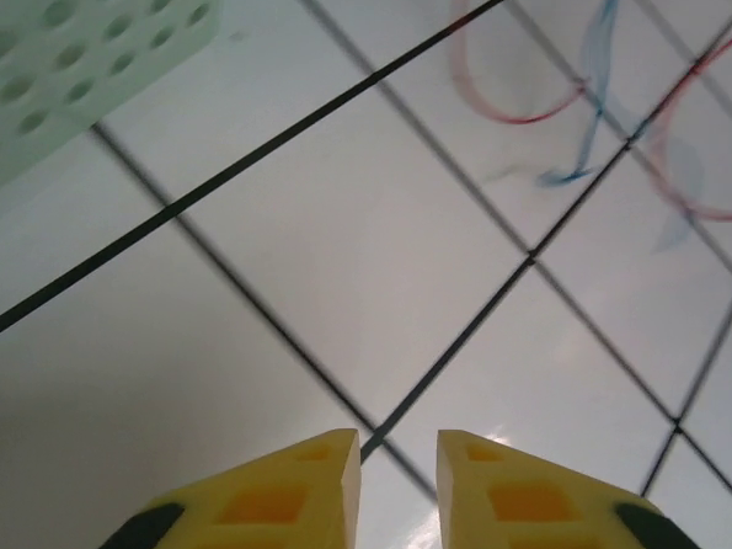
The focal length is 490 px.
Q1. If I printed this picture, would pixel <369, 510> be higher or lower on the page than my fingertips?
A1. lower

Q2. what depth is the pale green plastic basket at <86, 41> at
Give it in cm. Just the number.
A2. 11.7

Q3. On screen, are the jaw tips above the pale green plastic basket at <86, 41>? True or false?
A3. false

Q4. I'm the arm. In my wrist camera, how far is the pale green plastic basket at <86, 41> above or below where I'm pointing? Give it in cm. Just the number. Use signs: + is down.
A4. -7.1

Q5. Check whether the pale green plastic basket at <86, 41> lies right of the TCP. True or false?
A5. false

